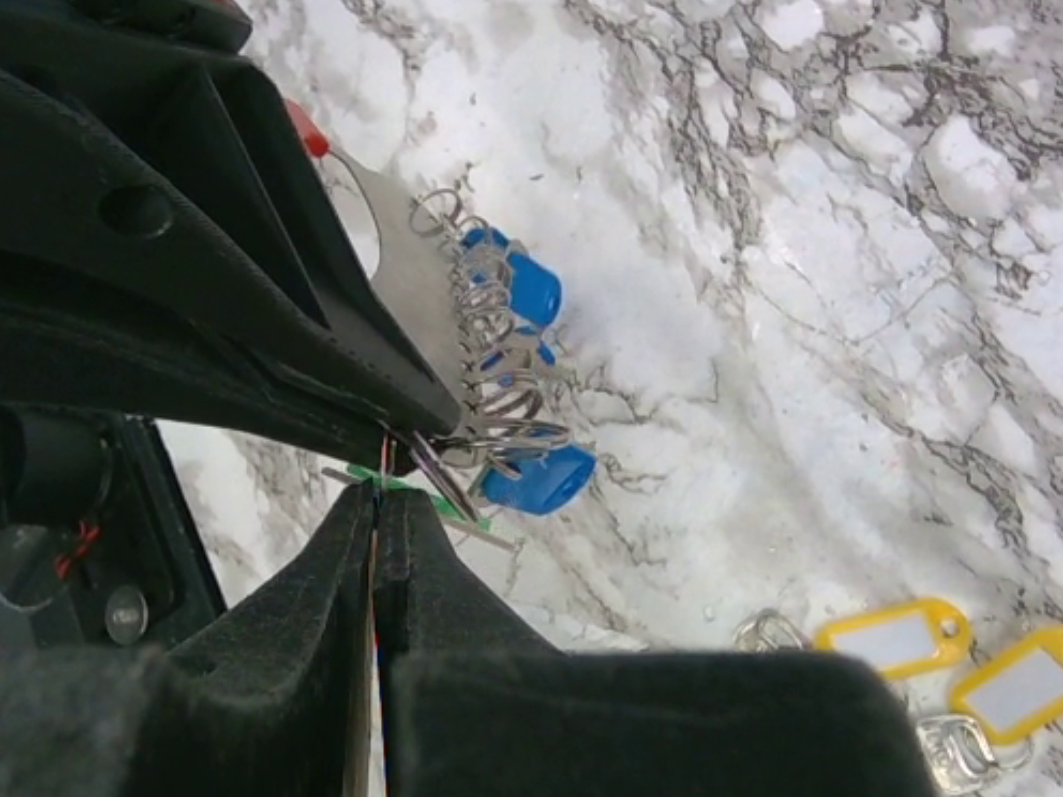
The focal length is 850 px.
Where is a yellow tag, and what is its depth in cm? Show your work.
Position in the image: (1049, 671)
Edges: (1010, 649), (1053, 720)
Size in the image = √((1053 - 1010)² + (720 - 649)²) = 83 px
Real size ≈ 2.4 cm
Distance = focal length · real size / size in the image = 850 · 2.4 / 83 = 24.6 cm
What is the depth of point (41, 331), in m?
0.11
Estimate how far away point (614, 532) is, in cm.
33.3
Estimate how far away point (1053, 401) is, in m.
0.27
